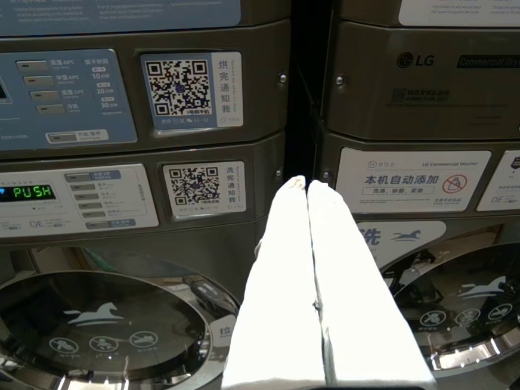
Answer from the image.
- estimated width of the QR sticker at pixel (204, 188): 10 centimeters.
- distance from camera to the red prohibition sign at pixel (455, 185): 54 centimeters.
